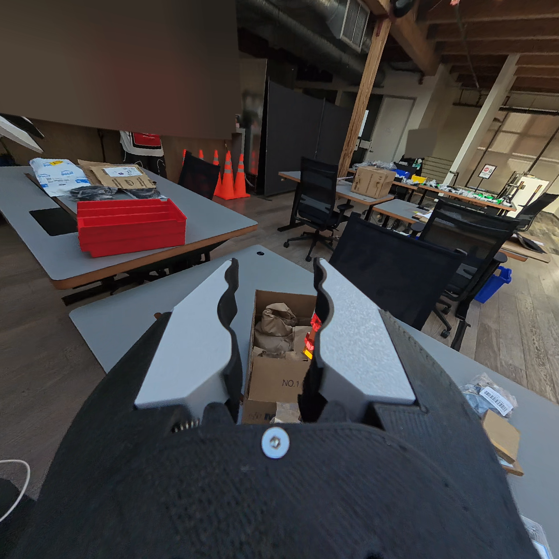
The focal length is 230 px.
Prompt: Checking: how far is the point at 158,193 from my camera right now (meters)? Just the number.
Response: 1.19

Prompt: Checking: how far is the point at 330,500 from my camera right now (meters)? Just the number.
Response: 0.04

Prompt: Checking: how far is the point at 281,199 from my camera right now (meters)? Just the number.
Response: 4.66

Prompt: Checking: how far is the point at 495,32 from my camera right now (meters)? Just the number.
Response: 4.15

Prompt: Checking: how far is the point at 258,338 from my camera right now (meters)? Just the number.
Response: 0.56

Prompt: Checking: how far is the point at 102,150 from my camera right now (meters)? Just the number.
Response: 2.86

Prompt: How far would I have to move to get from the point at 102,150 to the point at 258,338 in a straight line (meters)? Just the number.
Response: 3.55

